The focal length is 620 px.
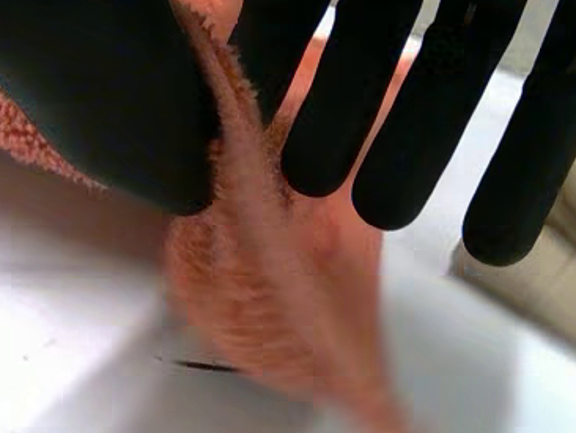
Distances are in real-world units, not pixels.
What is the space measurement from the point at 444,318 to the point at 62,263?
0.114 m

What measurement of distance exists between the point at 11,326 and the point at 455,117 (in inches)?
4.35

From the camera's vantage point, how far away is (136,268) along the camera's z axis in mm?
174

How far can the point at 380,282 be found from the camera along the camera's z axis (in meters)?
0.197

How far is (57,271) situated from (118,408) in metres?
0.049

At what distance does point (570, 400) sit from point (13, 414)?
145 millimetres

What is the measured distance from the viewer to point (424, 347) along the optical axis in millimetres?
177

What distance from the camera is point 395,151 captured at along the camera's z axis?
0.406 feet

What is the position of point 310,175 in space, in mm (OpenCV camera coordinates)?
(5, -8, 129)

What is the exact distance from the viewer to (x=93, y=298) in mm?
161

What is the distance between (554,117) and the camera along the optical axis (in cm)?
11.7

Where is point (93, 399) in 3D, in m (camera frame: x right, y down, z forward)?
(-0.042, 0.039, 0.133)

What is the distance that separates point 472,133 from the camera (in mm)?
364

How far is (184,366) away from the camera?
0.148 meters

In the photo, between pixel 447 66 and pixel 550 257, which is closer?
pixel 447 66

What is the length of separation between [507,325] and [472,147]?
163mm

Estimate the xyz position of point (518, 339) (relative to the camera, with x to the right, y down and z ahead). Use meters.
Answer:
(0.073, 0.039, 0.191)

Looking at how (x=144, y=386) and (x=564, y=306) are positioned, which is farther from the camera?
(x=564, y=306)

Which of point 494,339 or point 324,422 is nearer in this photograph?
point 324,422

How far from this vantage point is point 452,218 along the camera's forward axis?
253 millimetres
